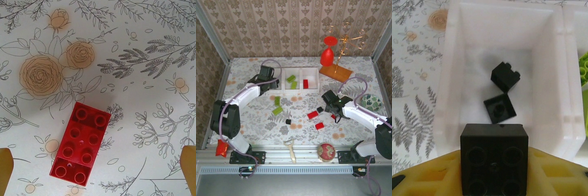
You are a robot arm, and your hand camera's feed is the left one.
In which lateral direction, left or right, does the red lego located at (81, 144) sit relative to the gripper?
Left.

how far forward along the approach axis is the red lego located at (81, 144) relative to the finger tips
About 38 mm.

